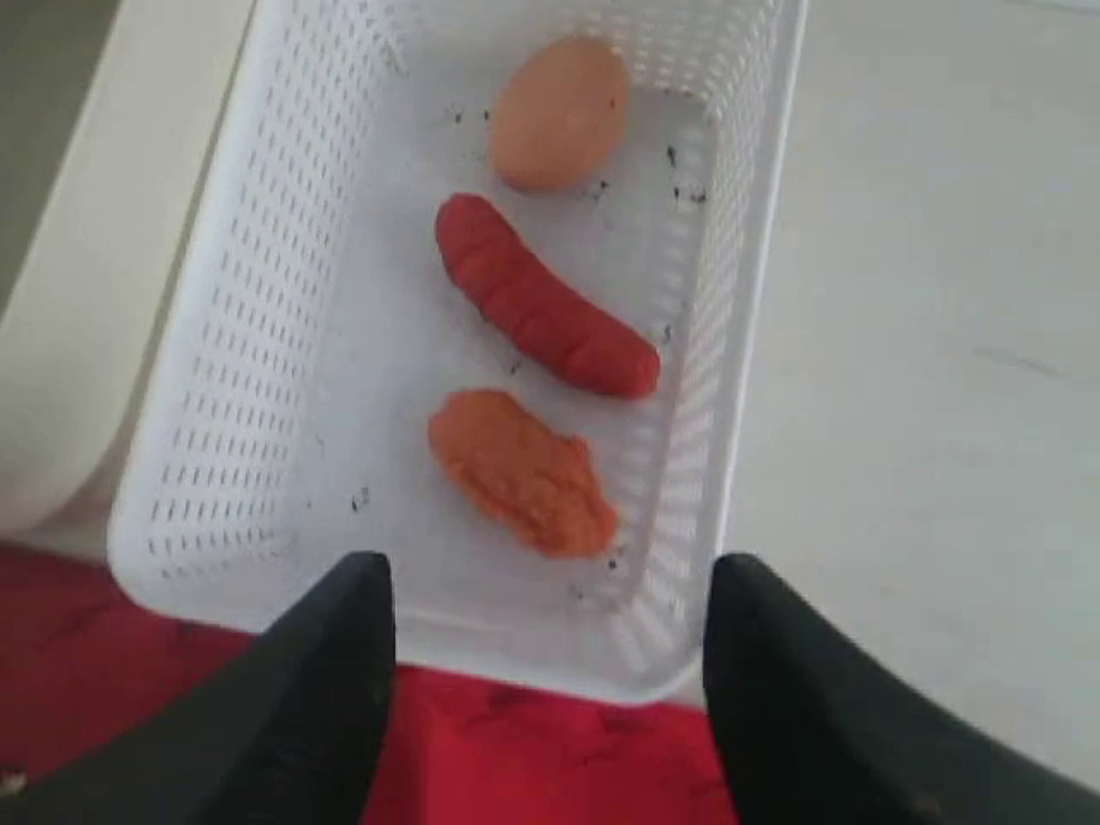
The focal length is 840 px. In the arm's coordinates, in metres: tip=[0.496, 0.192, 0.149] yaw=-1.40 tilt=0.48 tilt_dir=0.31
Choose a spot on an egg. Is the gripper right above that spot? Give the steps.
Egg: at (559, 112)
Spot straight below the gripper: (568, 540)
Offset right in the image ~ -0.005 m
Offset up in the image ~ 0.141 m
Image right, in the arm's axes = (cos(yaw), sin(yaw)) = (cos(-1.40), sin(-1.40)) = (0.170, -0.985)
Image up, in the arm's axes = (-sin(yaw), cos(yaw)) = (0.985, 0.170)
Move = offset right * image right + offset up * image up = -0.005 * (0.170, -0.985) + 0.141 * (0.985, 0.170) = (0.138, 0.029) m
Target = tip + move = (0.496, 0.192) + (0.138, 0.029) = (0.634, 0.221) m
Length of the move = sqrt(0.138**2 + 0.029**2) = 0.141 m
Lined up (within 0.02 m)? 0.141 >= 0.02, so no
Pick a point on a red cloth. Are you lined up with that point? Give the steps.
Red cloth: at (478, 751)
Spot straight below the gripper: (568, 540)
Offset right in the image ~ -0.028 m
Offset up in the image ~ -0.066 m
Image right, in the arm's axes = (cos(yaw), sin(yaw)) = (cos(-1.40), sin(-1.40)) = (0.170, -0.985)
Image up, in the arm's axes = (-sin(yaw), cos(yaw)) = (0.985, 0.170)
Move = offset right * image right + offset up * image up = -0.028 * (0.170, -0.985) + (-0.066) * (0.985, 0.170) = (-0.070, 0.016) m
Target = tip + move = (0.496, 0.192) + (-0.070, 0.016) = (0.426, 0.208) m
Length of the move = sqrt((-0.070)**2 + 0.016**2) = 0.072 m
Lined up (within 0.02 m)? 0.072 >= 0.02, so no
